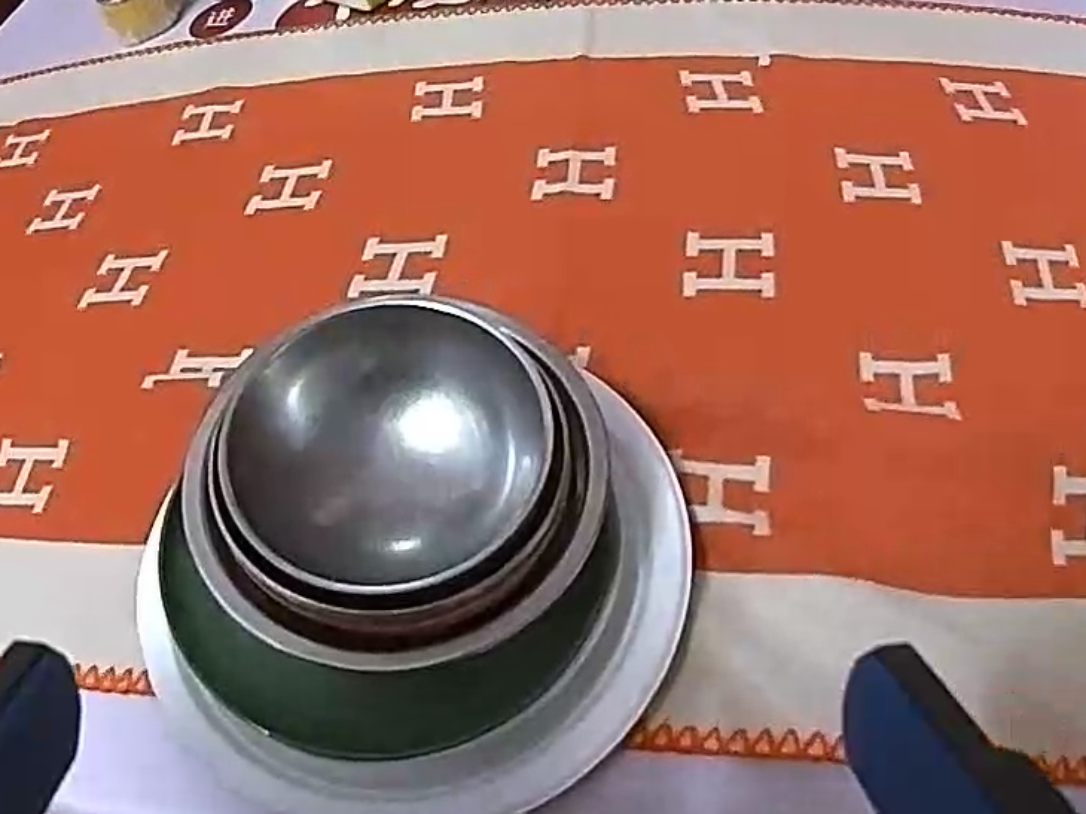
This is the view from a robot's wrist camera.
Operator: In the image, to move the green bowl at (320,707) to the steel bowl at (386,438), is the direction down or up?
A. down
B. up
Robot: B
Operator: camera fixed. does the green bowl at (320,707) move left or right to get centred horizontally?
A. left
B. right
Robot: B
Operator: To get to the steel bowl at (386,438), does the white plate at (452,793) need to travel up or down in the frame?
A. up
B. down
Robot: A
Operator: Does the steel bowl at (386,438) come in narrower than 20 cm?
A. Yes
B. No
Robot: A
